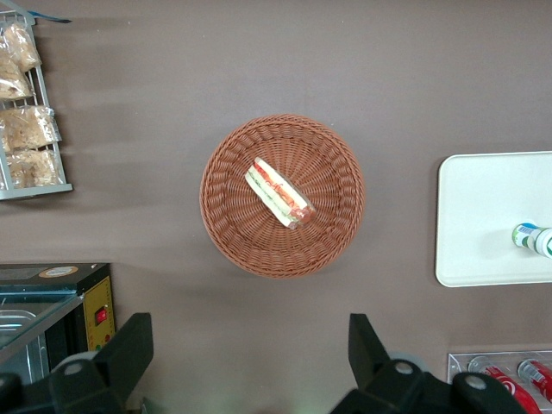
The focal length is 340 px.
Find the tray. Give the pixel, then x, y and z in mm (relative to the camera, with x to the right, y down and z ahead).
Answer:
[483,207], at (399, -8, 647)

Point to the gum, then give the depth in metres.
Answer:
[535, 239], 0.599 metres

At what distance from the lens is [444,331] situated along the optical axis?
2.260 ft

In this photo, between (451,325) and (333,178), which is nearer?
(333,178)

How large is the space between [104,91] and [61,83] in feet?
0.247

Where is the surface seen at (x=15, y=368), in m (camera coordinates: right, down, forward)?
(-0.397, 0.238, 0.505)

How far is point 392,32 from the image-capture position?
0.595m

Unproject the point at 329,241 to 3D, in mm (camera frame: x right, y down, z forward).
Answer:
(94, 54, 611)

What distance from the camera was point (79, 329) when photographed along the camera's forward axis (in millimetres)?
555

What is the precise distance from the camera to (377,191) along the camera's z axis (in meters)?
0.639

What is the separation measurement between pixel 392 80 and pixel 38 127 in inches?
24.35

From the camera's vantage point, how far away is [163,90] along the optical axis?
598 mm

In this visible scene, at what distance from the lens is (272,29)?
588 mm

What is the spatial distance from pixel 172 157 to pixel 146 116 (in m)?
0.085

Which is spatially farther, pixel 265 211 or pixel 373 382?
pixel 265 211

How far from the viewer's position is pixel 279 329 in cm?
67.1

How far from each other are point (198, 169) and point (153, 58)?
0.209 m

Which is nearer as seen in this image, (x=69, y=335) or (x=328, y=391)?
(x=69, y=335)

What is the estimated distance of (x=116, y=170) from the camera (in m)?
0.619
